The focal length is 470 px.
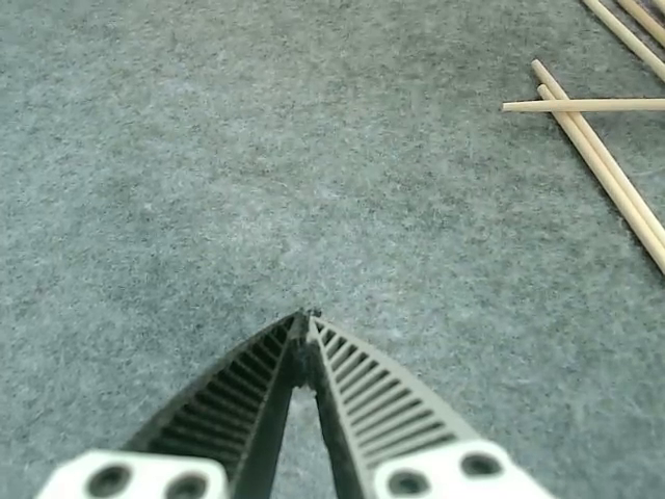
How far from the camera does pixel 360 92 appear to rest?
0.866ft

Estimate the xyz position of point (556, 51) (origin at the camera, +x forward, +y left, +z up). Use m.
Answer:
(0.265, -0.126, 0.111)

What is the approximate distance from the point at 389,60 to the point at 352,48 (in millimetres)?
25

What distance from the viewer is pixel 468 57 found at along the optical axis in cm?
26.9

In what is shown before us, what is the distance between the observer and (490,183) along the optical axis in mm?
227

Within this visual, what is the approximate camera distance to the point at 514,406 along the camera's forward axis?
0.179 meters

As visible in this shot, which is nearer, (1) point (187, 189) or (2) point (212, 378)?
(2) point (212, 378)

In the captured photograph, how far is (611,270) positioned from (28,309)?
10.30 inches

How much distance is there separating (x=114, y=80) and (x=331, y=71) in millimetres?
133

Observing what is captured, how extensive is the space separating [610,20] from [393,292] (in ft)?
0.689

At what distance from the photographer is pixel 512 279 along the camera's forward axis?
0.666 feet

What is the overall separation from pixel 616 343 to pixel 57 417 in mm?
229

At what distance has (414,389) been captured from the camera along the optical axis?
9.7 cm

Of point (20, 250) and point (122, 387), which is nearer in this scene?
point (122, 387)

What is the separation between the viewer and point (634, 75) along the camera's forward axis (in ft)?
0.825

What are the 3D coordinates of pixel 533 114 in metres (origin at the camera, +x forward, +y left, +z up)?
(0.244, -0.104, 0.069)

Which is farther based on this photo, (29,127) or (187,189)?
(29,127)

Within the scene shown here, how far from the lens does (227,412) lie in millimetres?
92

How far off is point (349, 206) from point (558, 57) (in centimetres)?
15.0

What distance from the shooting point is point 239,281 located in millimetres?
215

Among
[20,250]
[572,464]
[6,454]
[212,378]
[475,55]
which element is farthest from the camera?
[475,55]

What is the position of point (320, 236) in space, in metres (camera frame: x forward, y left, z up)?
(0.222, 0.005, 0.006)

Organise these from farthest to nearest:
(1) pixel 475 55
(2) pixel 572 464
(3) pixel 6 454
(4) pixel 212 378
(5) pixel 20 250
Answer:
(1) pixel 475 55, (5) pixel 20 250, (3) pixel 6 454, (2) pixel 572 464, (4) pixel 212 378
